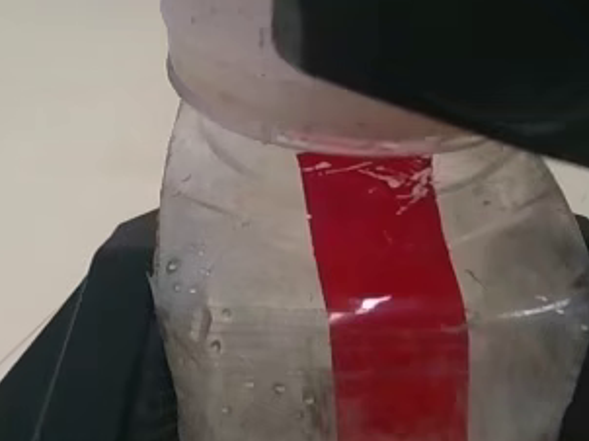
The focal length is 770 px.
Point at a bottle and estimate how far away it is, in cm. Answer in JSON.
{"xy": [373, 278], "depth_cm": 6.3}
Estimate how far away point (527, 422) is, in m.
0.067
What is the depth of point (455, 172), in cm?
6.7
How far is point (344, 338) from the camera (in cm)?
6.1
